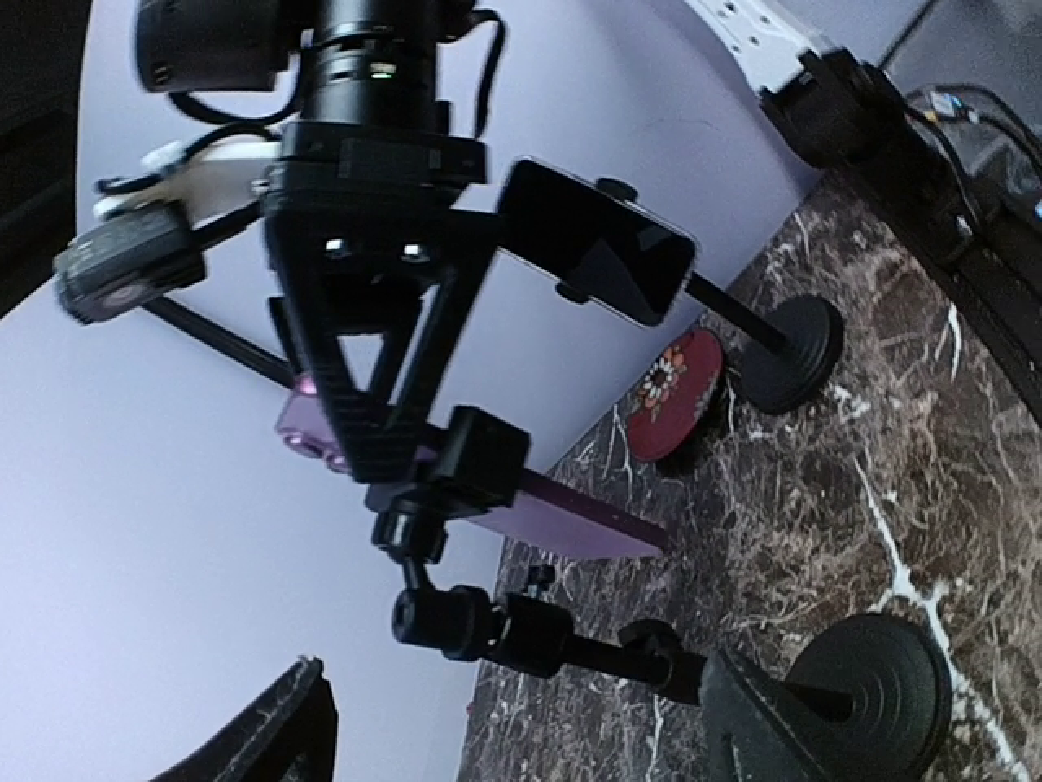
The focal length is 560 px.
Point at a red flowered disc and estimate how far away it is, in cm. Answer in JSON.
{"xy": [678, 390], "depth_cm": 59.4}
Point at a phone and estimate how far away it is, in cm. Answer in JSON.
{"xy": [624, 259], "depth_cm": 36.9}
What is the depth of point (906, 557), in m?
0.255
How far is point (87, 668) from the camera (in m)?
0.484
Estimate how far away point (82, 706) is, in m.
0.453
